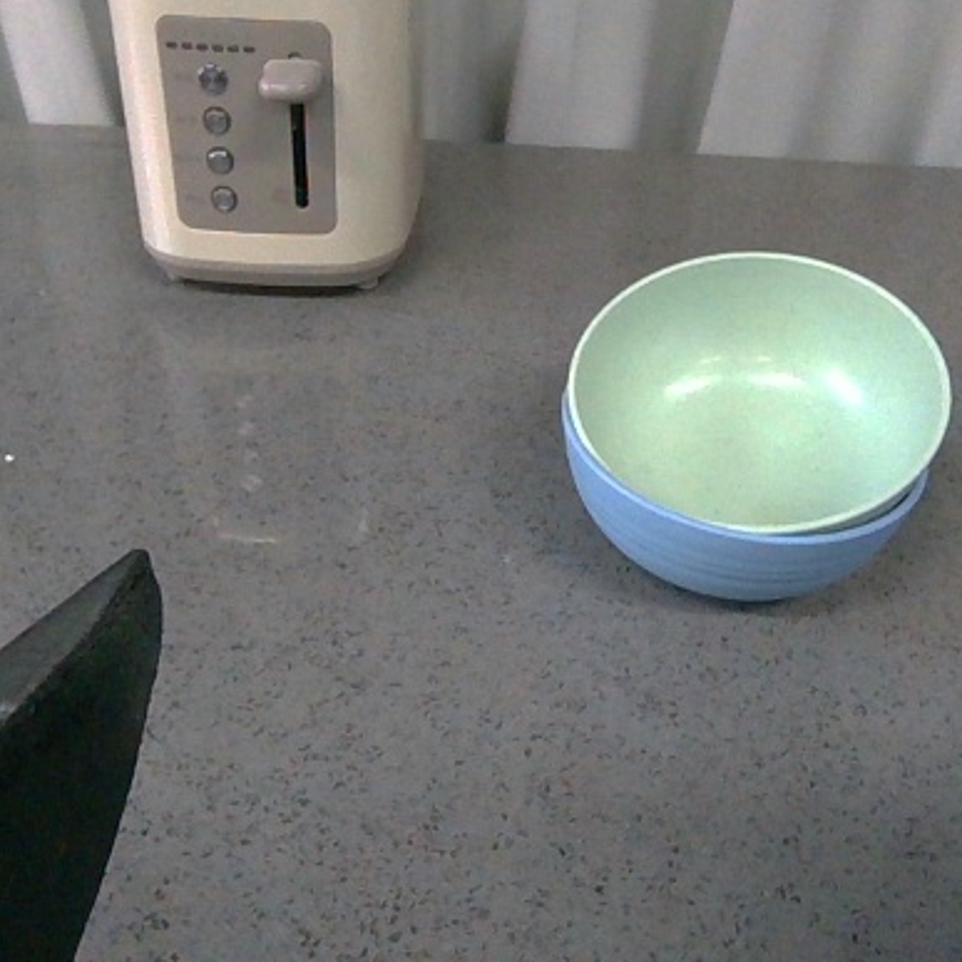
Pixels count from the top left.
Please say whether the green bowl seen at (761, 391) lies to the right of the robot's hand. Return JSON.
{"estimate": true}
How far do the fingertips need to slide left or right to match up with the blue bowl seen at (707, 558), in m? Return JSON. Count left as positive.
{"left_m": -0.070}
Approach-axis distance from fingertips to the blue bowl seen at (707, 558), please. I need it in m. Return JSON.
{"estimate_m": 0.181}
Along the gripper's pointing direction, would the green bowl seen at (761, 391) lie beyond a 0.11 m advance? Return JSON.
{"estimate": true}
